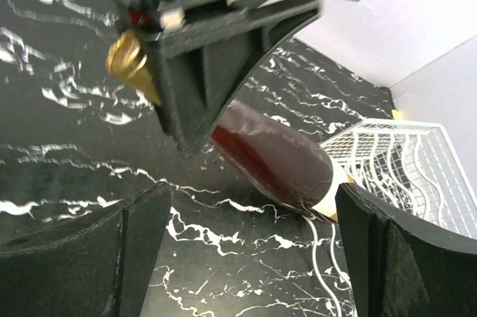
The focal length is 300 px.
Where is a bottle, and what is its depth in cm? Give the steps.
Position in the image: (287, 166)
Edges: (264, 194), (299, 133)
Size in pixels = √((299 − 264)² + (194 − 133)²) = 70 px
Real size ≈ 6.4 cm
Distance from the camera = focal length × real size / size in pixels = 300 × 6.4 / 70 = 27.4 cm
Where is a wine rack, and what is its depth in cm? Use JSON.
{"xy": [403, 174], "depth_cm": 62.2}
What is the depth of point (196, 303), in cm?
28.3
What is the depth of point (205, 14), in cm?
14.0
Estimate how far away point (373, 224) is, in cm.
10.0
